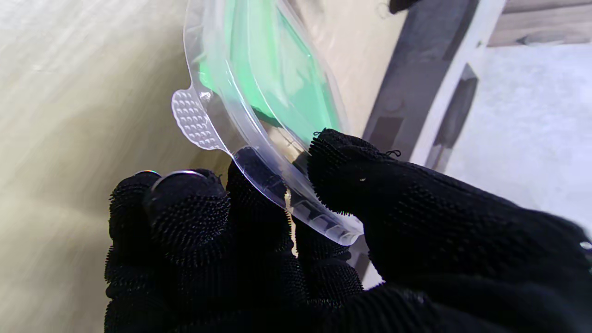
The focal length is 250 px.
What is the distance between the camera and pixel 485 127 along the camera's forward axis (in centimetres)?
44.5

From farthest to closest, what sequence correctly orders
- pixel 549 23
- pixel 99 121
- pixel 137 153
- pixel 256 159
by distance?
pixel 549 23 > pixel 137 153 > pixel 99 121 > pixel 256 159

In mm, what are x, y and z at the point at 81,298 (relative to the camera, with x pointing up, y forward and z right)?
(-86, 164, -135)

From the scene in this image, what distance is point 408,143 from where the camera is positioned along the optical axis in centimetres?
50.8

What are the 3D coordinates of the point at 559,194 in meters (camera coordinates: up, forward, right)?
(-0.037, 0.355, 0.391)

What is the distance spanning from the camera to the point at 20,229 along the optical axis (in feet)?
0.432

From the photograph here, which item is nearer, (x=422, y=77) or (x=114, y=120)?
(x=114, y=120)

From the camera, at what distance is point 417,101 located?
21.03 inches

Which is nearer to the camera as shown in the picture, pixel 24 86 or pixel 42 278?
pixel 24 86

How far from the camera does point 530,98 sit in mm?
427

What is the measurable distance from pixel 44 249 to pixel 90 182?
0.142 feet

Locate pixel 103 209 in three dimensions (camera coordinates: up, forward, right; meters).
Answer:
(-0.027, 0.164, -0.119)

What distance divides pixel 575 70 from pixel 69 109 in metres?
0.669

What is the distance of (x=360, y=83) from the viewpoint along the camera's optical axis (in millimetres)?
483

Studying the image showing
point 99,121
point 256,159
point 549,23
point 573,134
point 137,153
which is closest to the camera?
point 256,159

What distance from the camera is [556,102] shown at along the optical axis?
1.324 feet

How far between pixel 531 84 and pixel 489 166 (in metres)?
0.171

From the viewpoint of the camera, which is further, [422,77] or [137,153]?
[422,77]

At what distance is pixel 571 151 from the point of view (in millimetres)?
368

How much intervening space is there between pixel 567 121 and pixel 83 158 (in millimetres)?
609

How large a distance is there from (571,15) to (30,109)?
0.768 m

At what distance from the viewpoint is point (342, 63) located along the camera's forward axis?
404 millimetres

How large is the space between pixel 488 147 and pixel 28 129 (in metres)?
0.567
